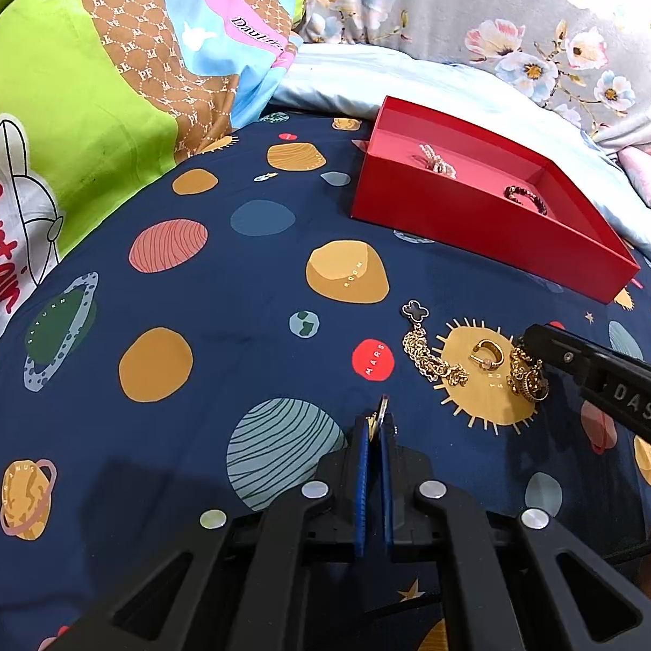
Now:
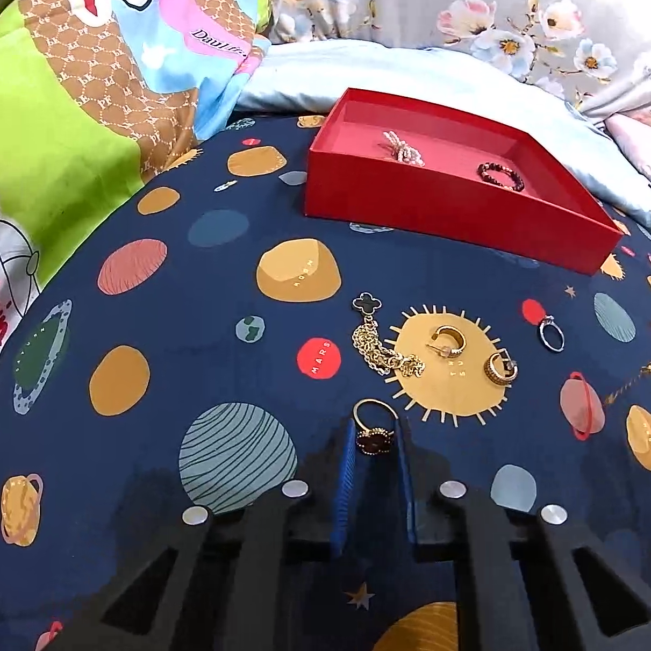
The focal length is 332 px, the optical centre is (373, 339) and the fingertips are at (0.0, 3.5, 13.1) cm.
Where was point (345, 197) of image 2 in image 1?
[391, 203]
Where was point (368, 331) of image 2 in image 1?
[418, 338]
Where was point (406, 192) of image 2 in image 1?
[447, 206]
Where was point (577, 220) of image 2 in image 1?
[596, 248]
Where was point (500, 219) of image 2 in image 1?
[528, 241]
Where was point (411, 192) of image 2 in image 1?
[451, 207]
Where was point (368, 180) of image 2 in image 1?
[413, 189]
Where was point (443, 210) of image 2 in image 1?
[483, 229]
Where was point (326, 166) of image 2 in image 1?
[375, 171]
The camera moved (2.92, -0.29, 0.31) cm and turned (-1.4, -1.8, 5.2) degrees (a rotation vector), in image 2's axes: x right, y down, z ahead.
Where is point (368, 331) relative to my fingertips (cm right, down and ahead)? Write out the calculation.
Same point in image 1: (418, 338)
Lens distortion: small
With the camera's turn undone = (418, 338) rotated by (1.4, 1.8, -5.2) degrees = (428, 325)
Disparity in x = 428 - 368 = 60 px
Pixels from centre = 428 - 373 = 55 px
Depth = (focal length · move right - pixels from centre · move ahead) / disparity = (332 · 2.92 - 55 · 0.31) / 60 = (969.44 - 17.05) / 60 = 952.39 / 60 = 15.9 cm
Right of the camera = (x - centre x) · depth / focal length = (368 - 373) · 15.9 / 332 = -0.2 cm
Down from the camera = (y - centre y) · depth / focal length = (331 - 339) · 15.9 / 332 = -0.4 cm
From the fingertips = (right, down, depth) - fingertips = (-0.2, -0.4, 15.9) - (0.0, 3.5, 13.1) = (-0.2, -3.9, 2.8) cm
Between the fingers? no
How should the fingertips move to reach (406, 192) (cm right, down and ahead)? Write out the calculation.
Same point in image 1: (447, 206)
Lens distortion: too large to triangulate
Depth by eye ≈ 18.9 cm
Right of the camera ≈ 2.0 cm
Down from the camera ≈ -9.0 cm
From the fingertips = (right, down, depth) - fingertips = (2.0, -9.0, 18.9) - (0.0, 3.5, 13.1) = (2.0, -12.5, 5.8) cm
Between the fingers? no
